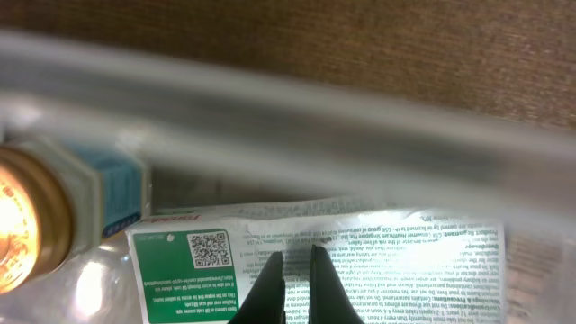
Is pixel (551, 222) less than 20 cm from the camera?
yes
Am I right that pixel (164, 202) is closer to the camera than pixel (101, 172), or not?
no
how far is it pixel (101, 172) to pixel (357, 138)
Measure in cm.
about 9.1 cm
